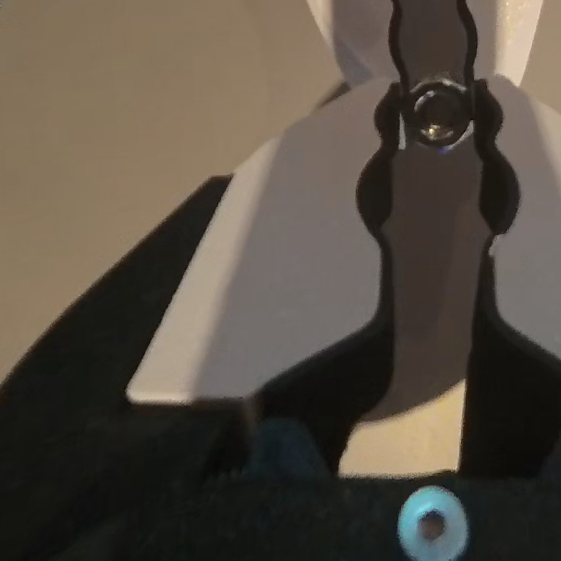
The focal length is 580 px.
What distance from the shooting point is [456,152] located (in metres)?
0.27

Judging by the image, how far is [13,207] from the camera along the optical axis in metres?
0.32

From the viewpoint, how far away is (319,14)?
15.7 centimetres

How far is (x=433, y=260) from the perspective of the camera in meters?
0.28

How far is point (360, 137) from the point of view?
0.10m
